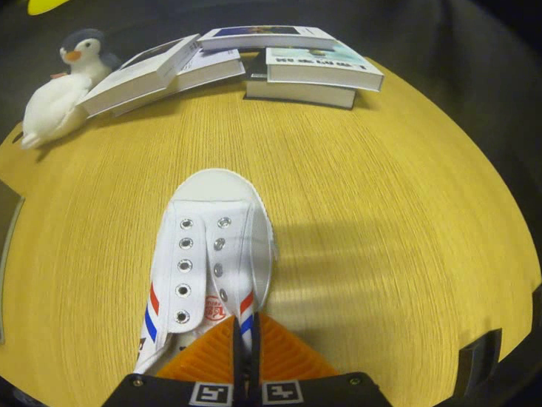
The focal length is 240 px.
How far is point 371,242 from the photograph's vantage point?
20.4cm

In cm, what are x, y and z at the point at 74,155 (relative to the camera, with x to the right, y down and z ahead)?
(-31.0, -9.8, 28.9)

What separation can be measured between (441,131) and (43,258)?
24.05 inches

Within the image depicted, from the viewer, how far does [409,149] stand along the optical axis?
28.0cm

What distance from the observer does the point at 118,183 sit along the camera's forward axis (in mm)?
248

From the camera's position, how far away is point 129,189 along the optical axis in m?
0.242

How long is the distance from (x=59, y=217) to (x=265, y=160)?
0.274 m

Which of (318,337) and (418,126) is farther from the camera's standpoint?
(418,126)

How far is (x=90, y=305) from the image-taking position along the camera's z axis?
0.163 m

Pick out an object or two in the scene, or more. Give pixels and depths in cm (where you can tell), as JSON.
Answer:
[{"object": "wooden table", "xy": [395, 206], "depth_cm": 22.6}, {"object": "white lace-less sneaker", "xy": [211, 243]}, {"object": "plush penguin", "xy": [61, 99], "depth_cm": 26.1}]

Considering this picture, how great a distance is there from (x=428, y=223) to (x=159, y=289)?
253 millimetres

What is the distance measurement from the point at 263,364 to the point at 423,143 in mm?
354

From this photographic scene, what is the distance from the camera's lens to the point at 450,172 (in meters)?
0.260

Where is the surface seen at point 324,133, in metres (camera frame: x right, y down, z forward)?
(0.068, -0.101, 0.290)

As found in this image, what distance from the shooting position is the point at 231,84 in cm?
37.6

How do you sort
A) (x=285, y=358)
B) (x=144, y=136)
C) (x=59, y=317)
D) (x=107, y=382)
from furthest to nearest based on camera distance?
(x=144, y=136) > (x=59, y=317) > (x=107, y=382) > (x=285, y=358)

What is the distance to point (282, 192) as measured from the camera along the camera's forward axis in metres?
0.236

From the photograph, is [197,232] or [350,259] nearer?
[197,232]
